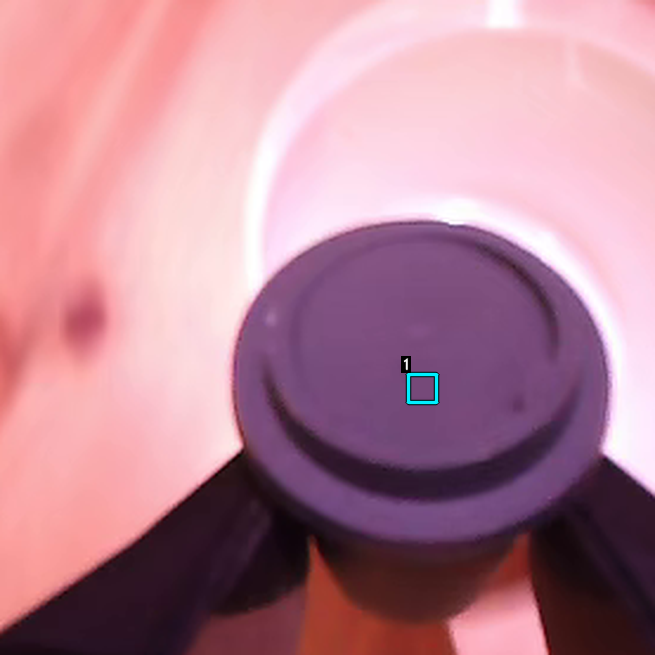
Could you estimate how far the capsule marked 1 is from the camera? ~8.6 centimetres
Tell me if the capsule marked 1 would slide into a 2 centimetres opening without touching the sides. no
